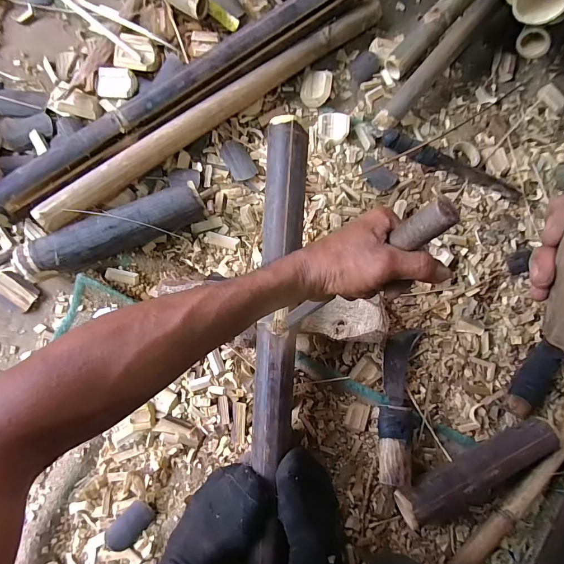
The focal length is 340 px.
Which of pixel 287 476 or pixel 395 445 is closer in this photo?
pixel 287 476

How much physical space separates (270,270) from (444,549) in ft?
1.769

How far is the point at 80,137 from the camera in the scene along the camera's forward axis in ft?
1.644

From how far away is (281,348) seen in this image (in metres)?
0.444

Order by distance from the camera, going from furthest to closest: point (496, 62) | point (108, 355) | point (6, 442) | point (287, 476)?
point (496, 62) → point (287, 476) → point (108, 355) → point (6, 442)

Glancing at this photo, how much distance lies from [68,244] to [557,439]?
0.763 metres

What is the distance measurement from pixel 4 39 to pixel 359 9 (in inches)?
22.66

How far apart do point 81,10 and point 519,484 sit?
3.346ft

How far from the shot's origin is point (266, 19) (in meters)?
0.558

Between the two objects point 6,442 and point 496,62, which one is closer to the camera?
point 6,442

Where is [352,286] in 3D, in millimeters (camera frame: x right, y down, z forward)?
(60, 6, 287)

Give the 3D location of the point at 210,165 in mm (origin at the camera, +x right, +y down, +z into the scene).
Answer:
(-113, -180, 565)

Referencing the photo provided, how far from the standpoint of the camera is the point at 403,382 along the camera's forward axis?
52.2cm

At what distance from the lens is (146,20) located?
618 mm

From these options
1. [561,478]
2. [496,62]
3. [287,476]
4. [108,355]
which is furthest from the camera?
[496,62]

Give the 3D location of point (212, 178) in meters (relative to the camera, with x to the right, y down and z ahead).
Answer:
(-0.110, -0.161, 0.567)

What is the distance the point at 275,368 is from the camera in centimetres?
44.1

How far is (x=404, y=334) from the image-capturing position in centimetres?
55.0

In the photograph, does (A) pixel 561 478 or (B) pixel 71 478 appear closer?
(B) pixel 71 478

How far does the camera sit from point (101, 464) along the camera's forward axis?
47.7 cm

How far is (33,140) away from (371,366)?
626 millimetres

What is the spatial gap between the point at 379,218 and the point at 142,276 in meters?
0.385

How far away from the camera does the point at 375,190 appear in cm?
58.9
